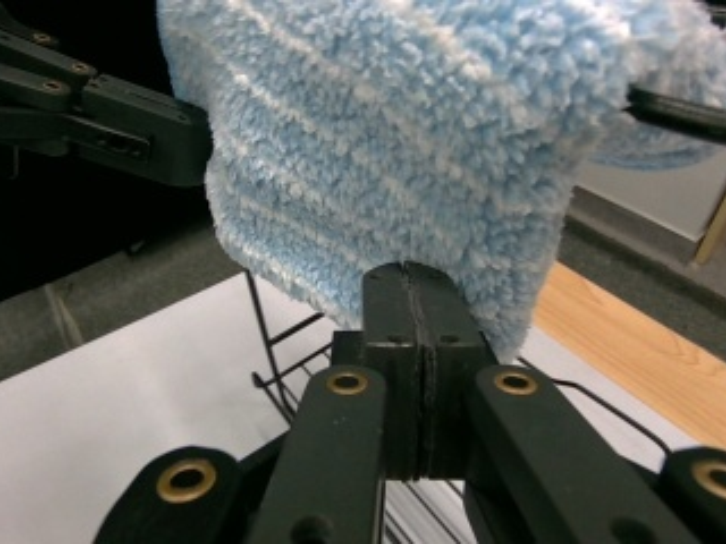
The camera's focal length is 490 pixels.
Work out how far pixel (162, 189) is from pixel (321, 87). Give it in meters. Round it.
approx 1.44 meters
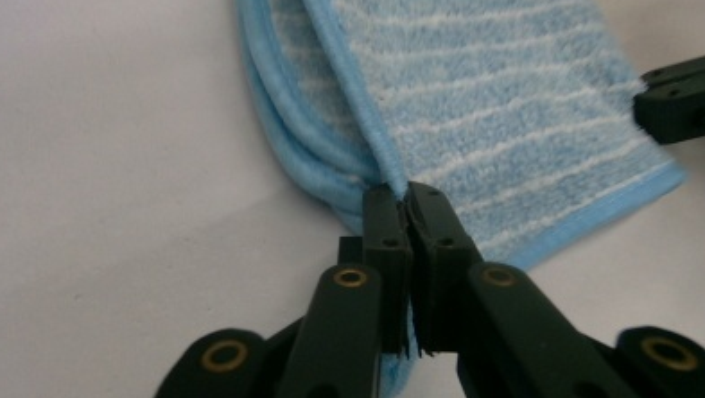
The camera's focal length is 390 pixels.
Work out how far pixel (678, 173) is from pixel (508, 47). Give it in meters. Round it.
approx 0.08 meters
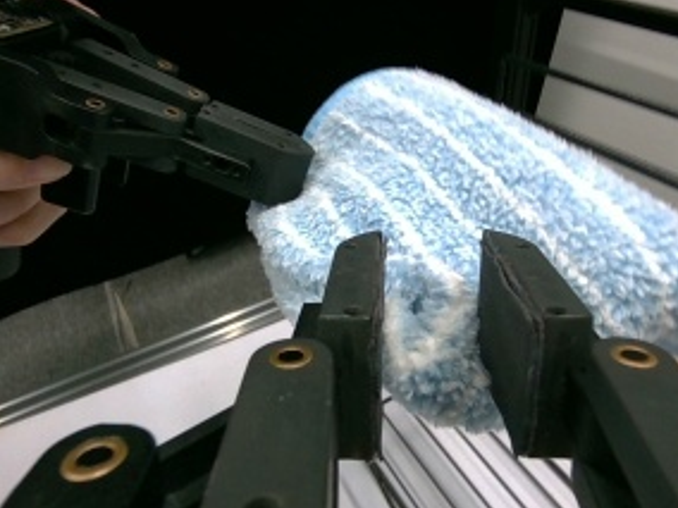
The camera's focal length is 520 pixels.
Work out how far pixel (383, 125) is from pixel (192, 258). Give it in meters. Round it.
approx 1.52 meters
